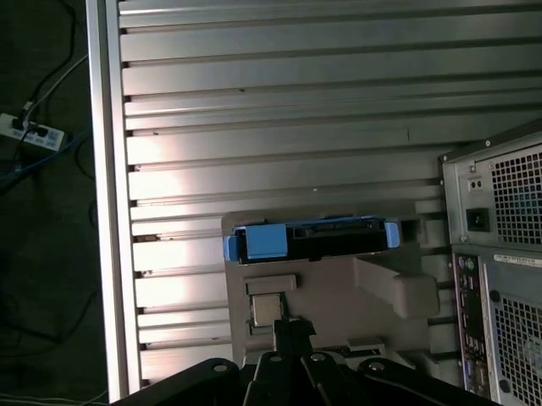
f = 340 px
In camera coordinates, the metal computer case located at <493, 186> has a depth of 12.5 inches.
